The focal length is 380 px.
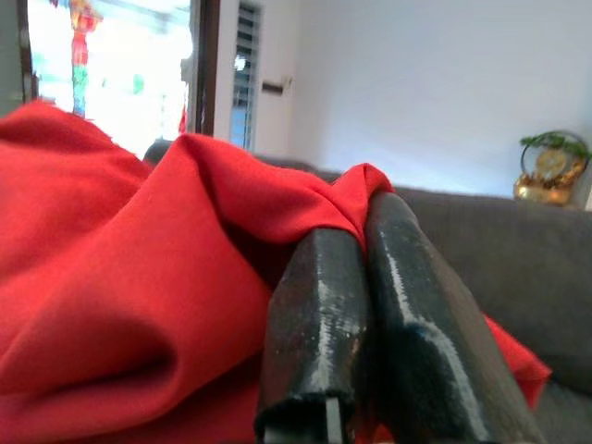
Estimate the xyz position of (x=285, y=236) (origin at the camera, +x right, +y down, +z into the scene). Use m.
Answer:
(-0.002, 0.004, 0.077)

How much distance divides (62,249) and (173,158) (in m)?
0.042

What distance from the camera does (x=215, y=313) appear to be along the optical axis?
0.074m

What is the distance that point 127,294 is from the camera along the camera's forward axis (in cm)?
6.8

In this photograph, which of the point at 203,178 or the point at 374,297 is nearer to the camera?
the point at 374,297

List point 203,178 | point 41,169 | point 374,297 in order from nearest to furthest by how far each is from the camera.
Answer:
point 374,297, point 203,178, point 41,169

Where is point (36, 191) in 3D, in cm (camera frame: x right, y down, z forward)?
(-7.6, -0.8, 11.0)

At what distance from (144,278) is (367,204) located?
5.0 centimetres

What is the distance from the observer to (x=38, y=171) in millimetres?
118

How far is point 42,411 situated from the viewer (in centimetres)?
7.2

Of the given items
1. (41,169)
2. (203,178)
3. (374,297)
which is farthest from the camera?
(41,169)

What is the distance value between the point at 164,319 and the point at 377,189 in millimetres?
58

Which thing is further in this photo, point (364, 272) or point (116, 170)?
point (116, 170)

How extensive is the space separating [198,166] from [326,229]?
0.035 metres

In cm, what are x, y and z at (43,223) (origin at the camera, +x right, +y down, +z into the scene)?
(-7.0, 0.1, 10.3)

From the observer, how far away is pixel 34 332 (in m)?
0.068

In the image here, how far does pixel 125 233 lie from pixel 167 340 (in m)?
0.024

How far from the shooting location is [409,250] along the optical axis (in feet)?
0.212

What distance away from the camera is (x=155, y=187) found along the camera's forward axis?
83mm

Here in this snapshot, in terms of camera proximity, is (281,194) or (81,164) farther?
(81,164)

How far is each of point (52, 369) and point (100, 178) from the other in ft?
0.218

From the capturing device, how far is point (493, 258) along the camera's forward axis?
502mm

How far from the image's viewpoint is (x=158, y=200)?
8.1 centimetres
